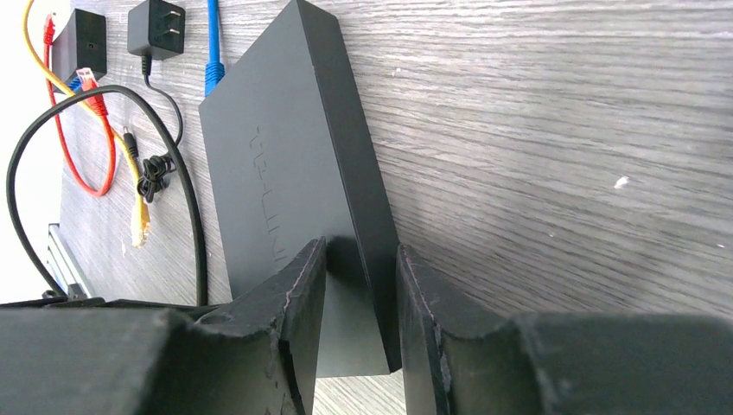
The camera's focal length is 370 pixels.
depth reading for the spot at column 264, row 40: 17.6 cm
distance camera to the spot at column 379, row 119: 16.5 cm
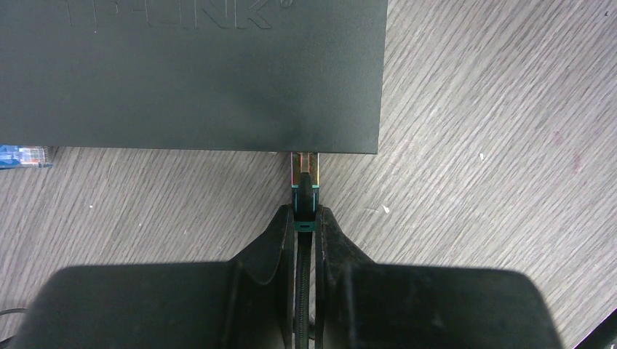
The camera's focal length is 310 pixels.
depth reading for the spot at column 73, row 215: 15.8 cm
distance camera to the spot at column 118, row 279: 3.3 cm
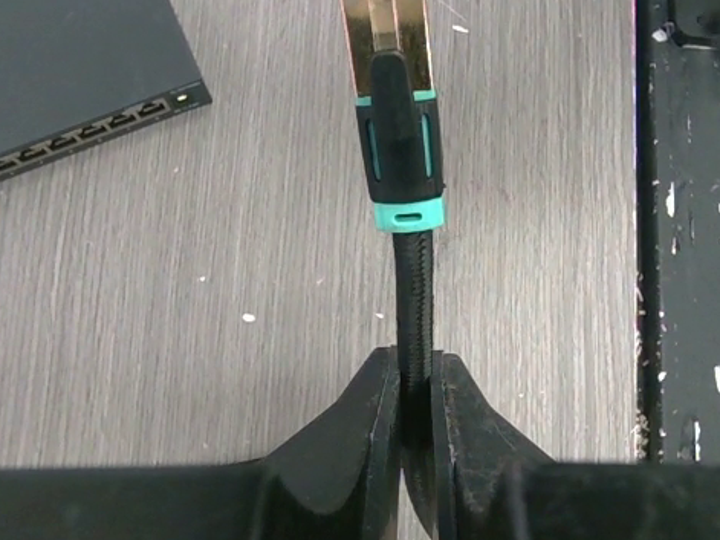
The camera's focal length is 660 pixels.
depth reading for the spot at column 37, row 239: 32.9 cm
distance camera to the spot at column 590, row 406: 31.2 cm
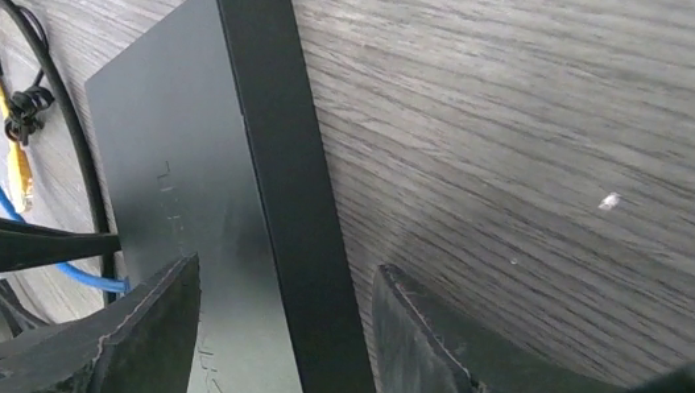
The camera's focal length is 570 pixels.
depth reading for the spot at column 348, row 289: 16.2 cm
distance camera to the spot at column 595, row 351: 11.8 cm
